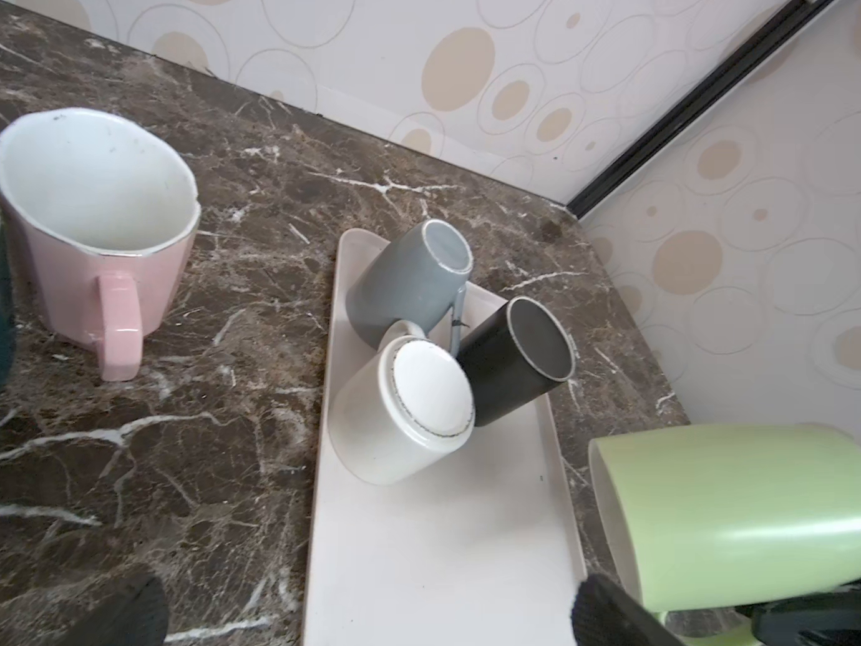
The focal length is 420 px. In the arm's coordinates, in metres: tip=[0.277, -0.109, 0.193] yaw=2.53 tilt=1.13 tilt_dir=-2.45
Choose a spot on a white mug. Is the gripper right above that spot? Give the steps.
White mug: pixel (402, 412)
Where the gripper would land: (201, 639)
Gap right in the picture ≈ 0.083 m
Gap up in the picture ≈ 0.111 m
Picture right, in the arm's axes = (cos(yaw), sin(yaw)) = (cos(2.53), sin(2.53)) = (-0.819, 0.574)
Picture up, in the arm's axes = (-sin(yaw), cos(yaw)) = (-0.574, -0.819)
Move = gap right · picture right + gap up · picture up = 0.083 · (-0.819, 0.574) + 0.111 · (-0.574, -0.819) = (-0.132, -0.043) m
Target = tip + move = (0.277, -0.109) + (-0.132, -0.043) = (0.145, -0.152) m
Length of the move = √((-0.132)² + (-0.043)²) = 0.139 m
Lined up (within 0.02 m)? 0.139 ≥ 0.02, so no
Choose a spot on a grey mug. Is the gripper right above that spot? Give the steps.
Grey mug: pixel (410, 284)
Where the gripper would land: (201, 639)
Gap right in the picture ≈ 0.100 m
Gap up in the picture ≈ 0.223 m
Picture right, in the arm's axes = (cos(yaw), sin(yaw)) = (cos(2.53), sin(2.53)) = (-0.819, 0.574)
Picture up, in the arm's axes = (-sin(yaw), cos(yaw)) = (-0.574, -0.819)
Move = gap right · picture right + gap up · picture up = 0.100 · (-0.819, 0.574) + 0.223 · (-0.574, -0.819) = (-0.210, -0.125) m
Target = tip + move = (0.277, -0.109) + (-0.210, -0.125) = (0.067, -0.234) m
Length of the move = √((-0.210)² + (-0.125)²) = 0.244 m
Lined up (within 0.02 m)? 0.244 ≥ 0.02, so no
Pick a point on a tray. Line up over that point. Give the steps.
Tray: pixel (447, 570)
Where the gripper would land: (201, 639)
Gap right in the picture ≈ 0.175 m
Gap up in the picture ≈ 0.043 m
Picture right, in the arm's axes = (cos(yaw), sin(yaw)) = (cos(2.53), sin(2.53)) = (-0.819, 0.574)
Picture up, in the arm's axes = (-sin(yaw), cos(yaw)) = (-0.574, -0.819)
Move = gap right · picture right + gap up · picture up = 0.175 · (-0.819, 0.574) + 0.043 · (-0.574, -0.819) = (-0.168, 0.065) m
Target = tip + move = (0.277, -0.109) + (-0.168, 0.065) = (0.109, -0.044) m
Length of the move = √((-0.168)² + 0.065²) = 0.180 m
Lined up to begin with (within 0.02 m)? 0.180 ≥ 0.02, so no
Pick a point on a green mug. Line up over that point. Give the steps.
Green mug: pixel (743, 513)
Where the gripper would land: (201, 639)
Gap right in the picture ≈ 0.187 m
Gap up in the picture ≈ 0.038 m
Picture right, in the arm's axes = (cos(yaw), sin(yaw)) = (cos(2.53), sin(2.53)) = (-0.819, 0.574)
Picture up, in the arm's axes = (-sin(yaw), cos(yaw)) = (-0.574, -0.819)
Move = gap right · picture right + gap up · picture up = 0.187 · (-0.819, 0.574) + 0.038 · (-0.574, -0.819) = (-0.175, 0.076) m
Target = tip + move = (0.277, -0.109) + (-0.175, 0.076) = (0.102, -0.033) m
Length of the move = √((-0.175)² + 0.076²) = 0.191 m
Lined up to begin with (within 0.02 m)? 0.191 ≥ 0.02, so no
